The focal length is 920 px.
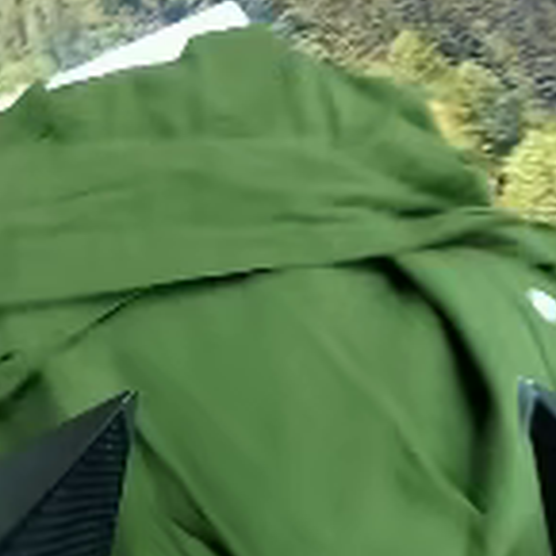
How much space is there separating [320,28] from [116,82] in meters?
0.143

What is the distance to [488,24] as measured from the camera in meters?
0.550

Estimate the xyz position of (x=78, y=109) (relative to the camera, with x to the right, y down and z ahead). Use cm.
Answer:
(-9.0, -7.7, 42.1)

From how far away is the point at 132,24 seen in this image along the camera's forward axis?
0.495 m

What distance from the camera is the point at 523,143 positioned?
53.2 centimetres

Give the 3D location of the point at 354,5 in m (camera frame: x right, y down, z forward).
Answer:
(0.044, -0.157, 0.532)

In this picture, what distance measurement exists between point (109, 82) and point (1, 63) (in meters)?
0.077

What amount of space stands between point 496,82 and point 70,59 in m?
0.243

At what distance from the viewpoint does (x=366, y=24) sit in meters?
0.530

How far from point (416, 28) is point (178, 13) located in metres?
0.139

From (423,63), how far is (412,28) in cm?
2.2

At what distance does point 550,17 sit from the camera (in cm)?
56.2

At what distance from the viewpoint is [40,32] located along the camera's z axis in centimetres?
48.2

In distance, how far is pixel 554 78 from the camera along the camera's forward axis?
0.551 metres

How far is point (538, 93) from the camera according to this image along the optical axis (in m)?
0.545

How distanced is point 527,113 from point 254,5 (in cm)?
17.0

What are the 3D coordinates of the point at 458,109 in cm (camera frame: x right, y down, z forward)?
(10.4, -9.7, 52.9)

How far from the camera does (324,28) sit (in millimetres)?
523
